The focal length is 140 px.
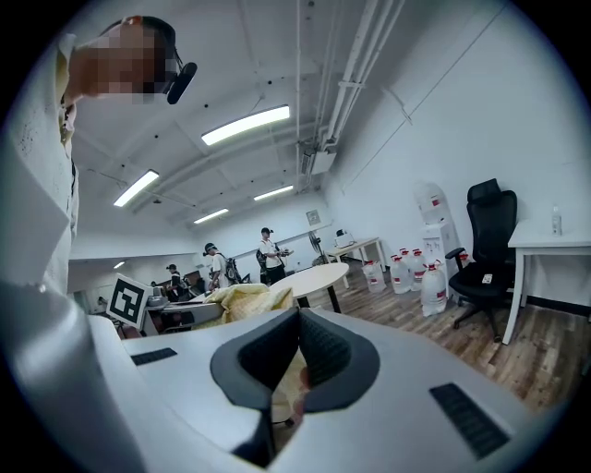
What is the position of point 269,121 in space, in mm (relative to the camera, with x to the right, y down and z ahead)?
(-425, -1838, 1714)

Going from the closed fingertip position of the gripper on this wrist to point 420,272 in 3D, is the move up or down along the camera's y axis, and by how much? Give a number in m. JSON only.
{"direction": "down", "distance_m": 0.444}

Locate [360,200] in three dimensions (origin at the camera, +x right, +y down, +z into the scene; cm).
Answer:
(168.6, -105.8, 339.0)

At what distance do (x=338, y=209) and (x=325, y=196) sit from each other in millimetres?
1344

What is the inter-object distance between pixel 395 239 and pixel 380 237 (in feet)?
1.712

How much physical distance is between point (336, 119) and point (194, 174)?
3.488 meters

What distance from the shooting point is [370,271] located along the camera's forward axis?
7.450ft

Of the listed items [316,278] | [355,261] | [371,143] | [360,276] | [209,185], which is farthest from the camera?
[355,261]

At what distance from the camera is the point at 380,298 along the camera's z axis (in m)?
1.986

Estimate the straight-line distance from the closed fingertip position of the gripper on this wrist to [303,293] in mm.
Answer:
1174

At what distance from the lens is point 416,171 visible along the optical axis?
1493 mm

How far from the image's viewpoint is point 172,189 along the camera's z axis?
293.0 centimetres

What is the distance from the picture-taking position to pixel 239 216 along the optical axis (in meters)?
6.072

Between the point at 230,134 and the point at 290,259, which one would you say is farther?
the point at 290,259

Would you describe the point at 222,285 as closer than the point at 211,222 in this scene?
Yes

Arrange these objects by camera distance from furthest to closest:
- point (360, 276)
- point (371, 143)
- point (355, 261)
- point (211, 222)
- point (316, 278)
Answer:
point (211, 222), point (355, 261), point (360, 276), point (371, 143), point (316, 278)

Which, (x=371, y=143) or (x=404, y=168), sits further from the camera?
(x=371, y=143)

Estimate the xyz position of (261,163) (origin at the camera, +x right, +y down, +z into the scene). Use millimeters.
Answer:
(-1048, -2331, 3749)

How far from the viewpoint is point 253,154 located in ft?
10.306

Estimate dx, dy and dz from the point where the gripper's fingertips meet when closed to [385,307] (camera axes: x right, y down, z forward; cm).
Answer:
(131.5, 92.5, 161.5)

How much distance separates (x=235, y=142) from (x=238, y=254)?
4565 mm

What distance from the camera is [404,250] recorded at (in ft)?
6.876

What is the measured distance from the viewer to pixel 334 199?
201.45 inches

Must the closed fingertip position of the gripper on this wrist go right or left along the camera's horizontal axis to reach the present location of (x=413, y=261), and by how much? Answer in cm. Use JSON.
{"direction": "right", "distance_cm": 185.7}

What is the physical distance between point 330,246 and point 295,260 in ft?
5.629

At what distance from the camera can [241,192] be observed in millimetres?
4921

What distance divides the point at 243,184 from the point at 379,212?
4.313 metres
